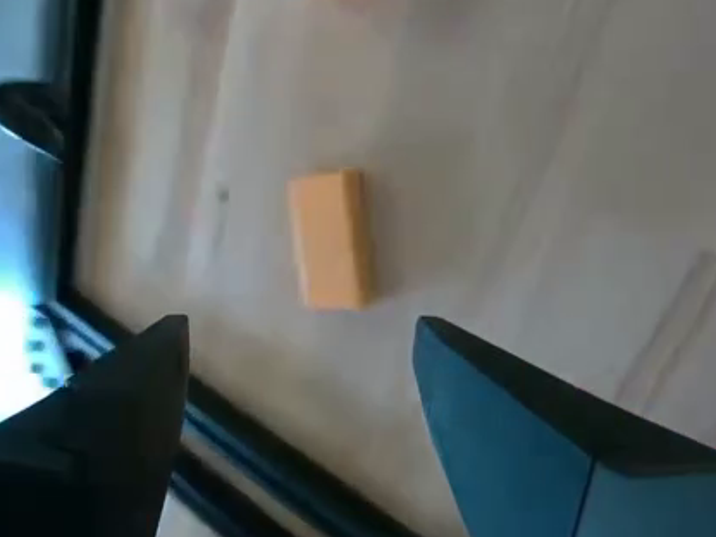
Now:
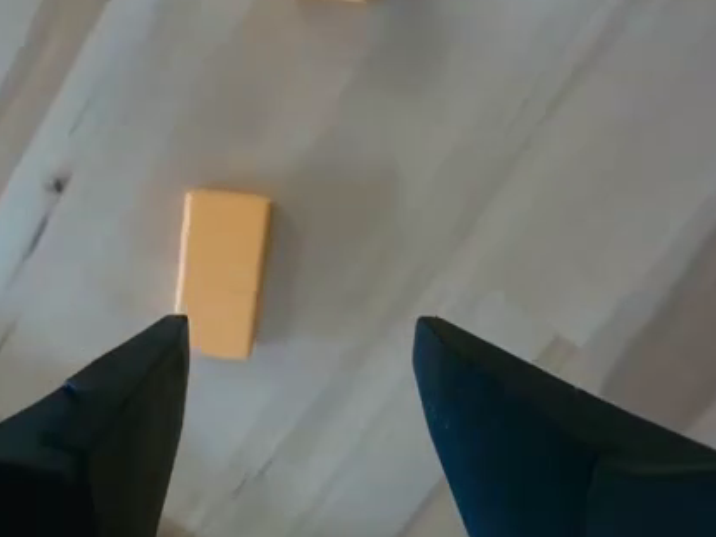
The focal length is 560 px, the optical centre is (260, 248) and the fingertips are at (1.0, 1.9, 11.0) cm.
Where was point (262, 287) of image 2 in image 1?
[366, 243]
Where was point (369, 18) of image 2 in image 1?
out of view
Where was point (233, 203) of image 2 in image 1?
[322, 182]
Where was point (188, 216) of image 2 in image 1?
[294, 199]
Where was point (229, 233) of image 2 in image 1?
[323, 206]
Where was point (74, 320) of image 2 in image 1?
[251, 294]
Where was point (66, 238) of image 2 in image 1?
[236, 233]
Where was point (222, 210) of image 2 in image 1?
[316, 190]
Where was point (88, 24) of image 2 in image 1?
[217, 76]
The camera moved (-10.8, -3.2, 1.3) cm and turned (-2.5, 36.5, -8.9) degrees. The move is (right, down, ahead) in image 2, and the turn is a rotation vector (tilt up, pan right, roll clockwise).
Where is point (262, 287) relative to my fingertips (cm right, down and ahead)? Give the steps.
In image 1: (366, 243)
Lens distortion: small
With the camera's turn undone = (366, 243) rotated by (2.5, -36.5, 8.9) degrees = (-7, 204)
Disparity in x = -7 − 262 = -269 px
Pixels from centre = -7 − 260 = -267 px
Depth = (focal length × move right − pixels from centre × move ahead) ÷ disparity = (560 × (-10.8) − (-267) × 1.3) ÷ (-269) = (-6048 − (-347.1)) ÷ (-269) = -5700.9 ÷ (-269) = 21.2 cm
Right of the camera = (x − centre x) × depth ÷ focal length = (262 − 260) × 21.2 ÷ 560 = 0.1 cm
Down from the camera = (y − centre y) × depth ÷ focal length = (287 − 248) × 21.2 ÷ 560 = 1.5 cm
From the fingertips = (right, down, depth) − fingertips = (0.1, 1.5, 21.2) − (1.0, 1.9, 11.0) = (-0.9, -0.4, 10.2) cm
Between the fingers? no
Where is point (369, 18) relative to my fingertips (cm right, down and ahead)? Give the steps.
In image 1: out of view, so can't triangulate
Depth by eye ≈ 19.7 cm
Right of the camera = (x − centre x) × depth ÷ focal length = (369 − 260) × 19.7 ÷ 560 = 3.8 cm
Down from the camera = (y − centre y) × depth ÷ focal length = (18 − 248) × 19.7 ÷ 560 = -8.1 cm
From the fingertips = (right, down, depth) − fingertips = (3.8, -8.1, 19.7) − (1.0, 1.9, 11.0) = (2.8, -10.0, 8.7) cm
Between the fingers? no
